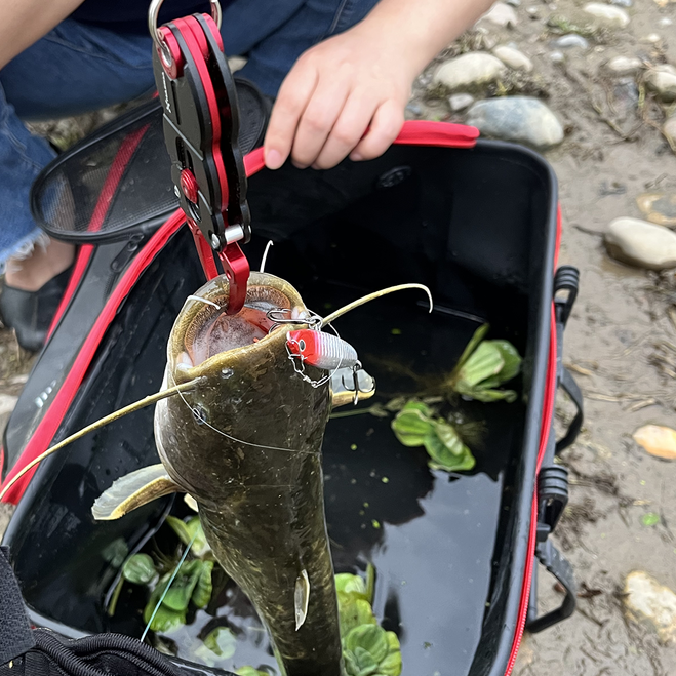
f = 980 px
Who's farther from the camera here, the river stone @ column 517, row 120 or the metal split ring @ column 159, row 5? I'd go with the river stone.
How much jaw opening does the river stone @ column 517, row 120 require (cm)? 4.7 centimeters, roughly.
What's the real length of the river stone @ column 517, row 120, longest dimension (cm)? 10.1 centimeters, roughly.
